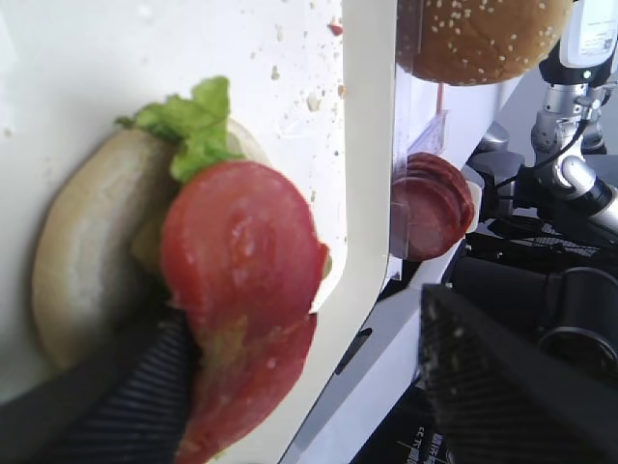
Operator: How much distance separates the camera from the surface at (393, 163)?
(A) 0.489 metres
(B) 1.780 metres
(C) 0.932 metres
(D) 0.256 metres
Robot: D
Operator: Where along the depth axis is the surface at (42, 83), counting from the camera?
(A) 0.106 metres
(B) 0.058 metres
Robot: A
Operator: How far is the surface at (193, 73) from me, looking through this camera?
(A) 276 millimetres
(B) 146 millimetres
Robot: B
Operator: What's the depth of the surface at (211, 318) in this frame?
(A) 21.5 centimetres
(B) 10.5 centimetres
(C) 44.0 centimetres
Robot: B
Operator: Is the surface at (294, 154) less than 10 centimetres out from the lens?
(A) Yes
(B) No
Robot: B
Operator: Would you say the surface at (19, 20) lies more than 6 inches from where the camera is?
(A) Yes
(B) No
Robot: B
